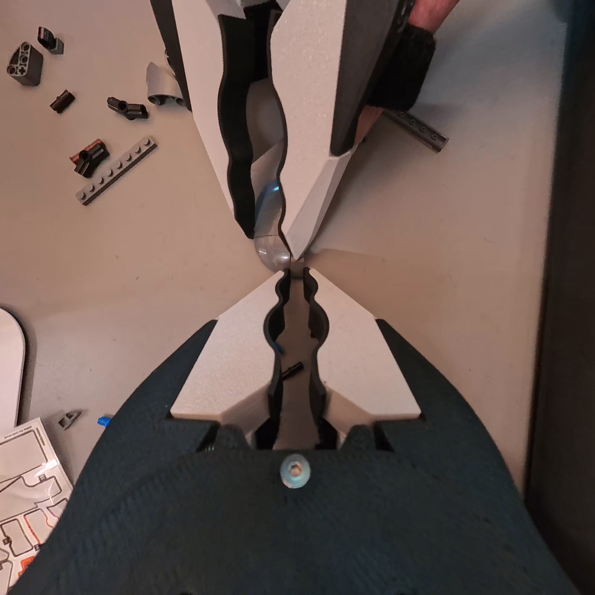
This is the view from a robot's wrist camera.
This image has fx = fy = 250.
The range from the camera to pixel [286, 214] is 4.6 in.
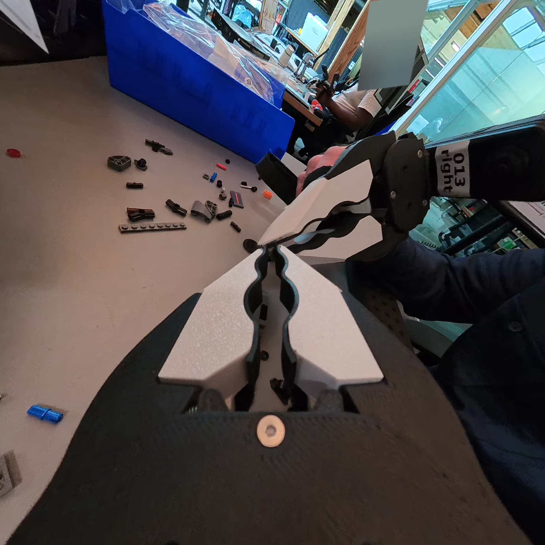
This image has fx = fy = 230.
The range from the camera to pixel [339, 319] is 3.2 in.
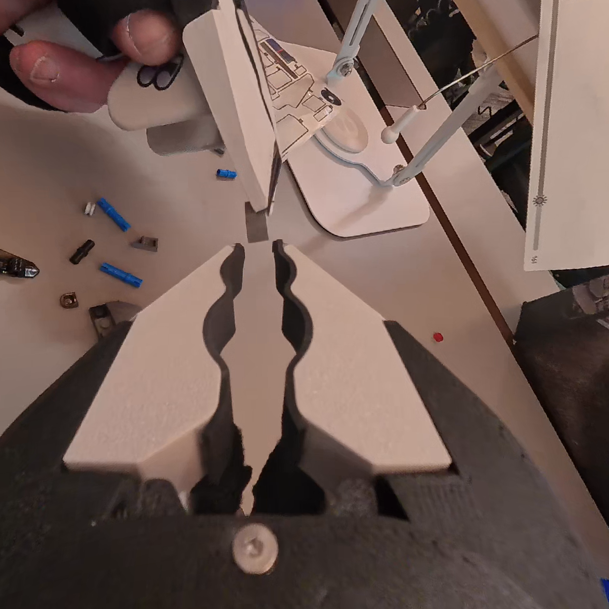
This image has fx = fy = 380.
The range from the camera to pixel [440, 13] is 63.9 in.
